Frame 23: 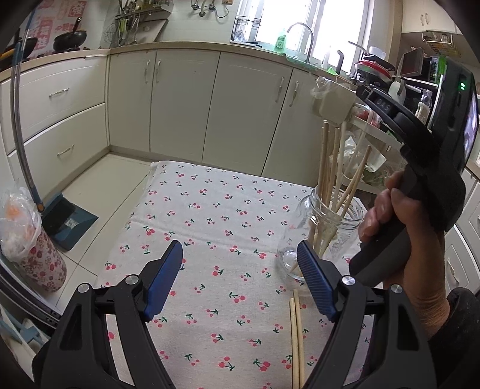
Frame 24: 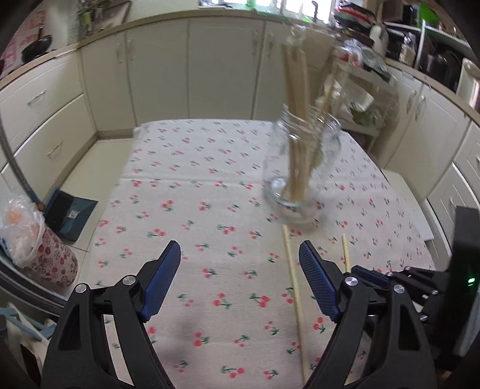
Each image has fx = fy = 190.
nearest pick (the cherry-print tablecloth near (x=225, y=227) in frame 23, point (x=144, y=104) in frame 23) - the cherry-print tablecloth near (x=225, y=227) in frame 23
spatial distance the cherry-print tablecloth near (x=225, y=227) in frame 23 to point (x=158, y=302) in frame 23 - 209 millimetres
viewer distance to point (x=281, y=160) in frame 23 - 1045 millimetres
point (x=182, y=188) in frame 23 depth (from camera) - 326 millimetres
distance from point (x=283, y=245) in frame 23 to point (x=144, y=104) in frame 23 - 1101 millimetres
